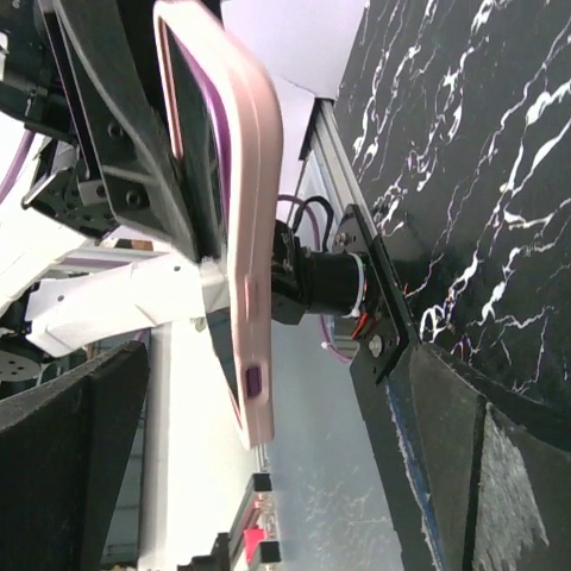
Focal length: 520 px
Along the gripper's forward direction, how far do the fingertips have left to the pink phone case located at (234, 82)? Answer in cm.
2.1
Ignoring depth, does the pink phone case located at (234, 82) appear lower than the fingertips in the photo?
no
